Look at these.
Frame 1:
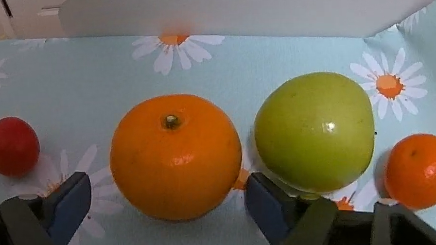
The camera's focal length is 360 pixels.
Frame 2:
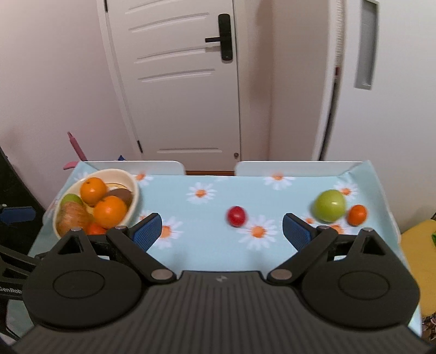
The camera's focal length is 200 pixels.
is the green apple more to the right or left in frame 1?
right
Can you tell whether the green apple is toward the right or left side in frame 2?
right
